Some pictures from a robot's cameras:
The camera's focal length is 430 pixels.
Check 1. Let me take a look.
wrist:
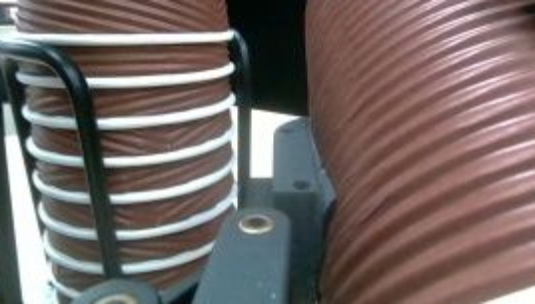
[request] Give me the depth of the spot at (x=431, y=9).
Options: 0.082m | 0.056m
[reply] 0.082m
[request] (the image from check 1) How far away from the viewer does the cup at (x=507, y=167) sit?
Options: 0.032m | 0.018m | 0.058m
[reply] 0.058m
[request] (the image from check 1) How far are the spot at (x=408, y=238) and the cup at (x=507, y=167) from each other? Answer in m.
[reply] 0.017m.
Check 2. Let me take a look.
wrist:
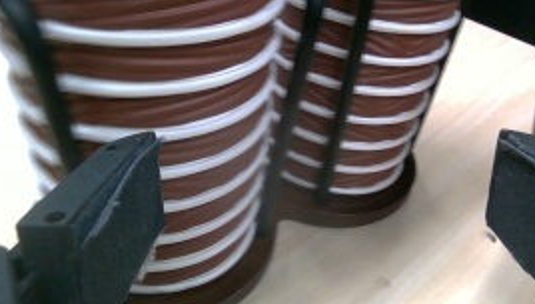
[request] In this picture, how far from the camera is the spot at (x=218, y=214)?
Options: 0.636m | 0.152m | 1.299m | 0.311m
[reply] 0.152m
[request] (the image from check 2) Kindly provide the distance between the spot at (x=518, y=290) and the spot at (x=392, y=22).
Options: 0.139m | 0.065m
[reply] 0.139m
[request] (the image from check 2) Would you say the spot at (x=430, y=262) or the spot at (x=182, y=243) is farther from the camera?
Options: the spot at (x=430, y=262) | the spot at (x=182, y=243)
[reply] the spot at (x=430, y=262)
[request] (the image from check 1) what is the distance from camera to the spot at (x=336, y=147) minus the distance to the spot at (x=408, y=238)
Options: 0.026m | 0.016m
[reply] 0.026m
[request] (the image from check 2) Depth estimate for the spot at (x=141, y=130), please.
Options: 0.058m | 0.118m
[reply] 0.118m
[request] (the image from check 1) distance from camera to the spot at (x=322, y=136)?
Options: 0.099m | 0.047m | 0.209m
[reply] 0.099m
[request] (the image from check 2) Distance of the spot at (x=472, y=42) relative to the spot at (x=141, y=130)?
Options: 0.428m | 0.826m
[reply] 0.428m
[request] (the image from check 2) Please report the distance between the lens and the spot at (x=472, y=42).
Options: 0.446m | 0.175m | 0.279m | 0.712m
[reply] 0.446m
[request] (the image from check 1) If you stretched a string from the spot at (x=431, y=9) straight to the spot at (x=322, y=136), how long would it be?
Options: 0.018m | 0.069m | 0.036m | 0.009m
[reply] 0.036m
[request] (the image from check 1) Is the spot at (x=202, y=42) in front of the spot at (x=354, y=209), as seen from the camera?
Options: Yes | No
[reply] No
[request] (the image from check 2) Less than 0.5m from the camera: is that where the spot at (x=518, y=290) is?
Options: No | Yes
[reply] Yes
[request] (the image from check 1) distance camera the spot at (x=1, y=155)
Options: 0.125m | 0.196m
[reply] 0.125m
